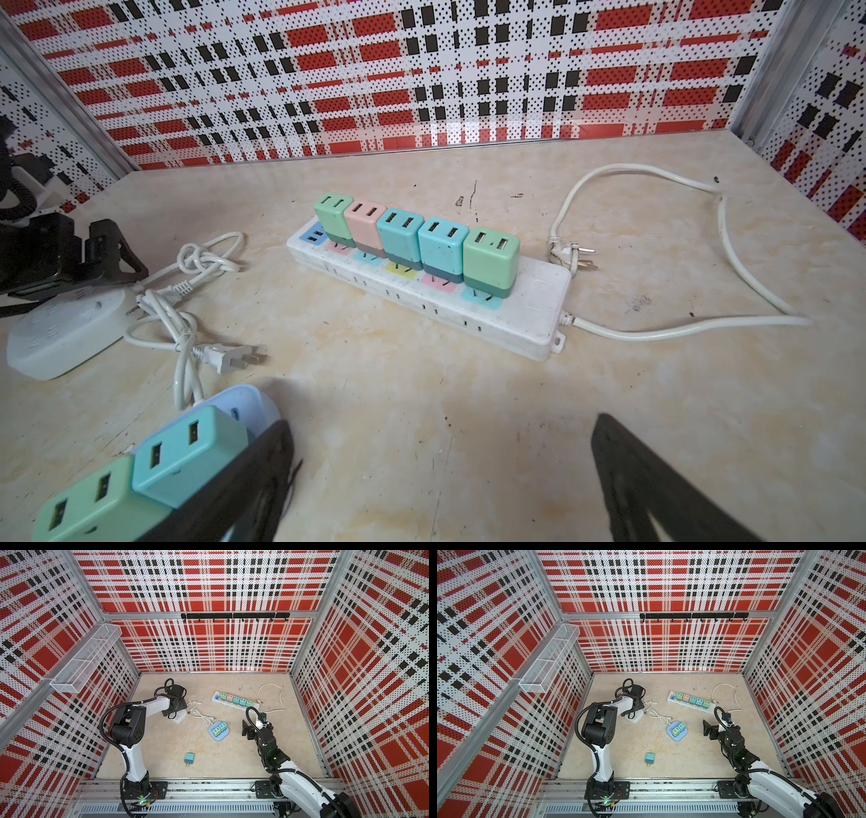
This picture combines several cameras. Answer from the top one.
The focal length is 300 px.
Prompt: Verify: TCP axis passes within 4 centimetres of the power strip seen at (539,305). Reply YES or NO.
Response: NO

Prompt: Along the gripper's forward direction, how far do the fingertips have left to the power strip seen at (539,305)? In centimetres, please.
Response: 14.3

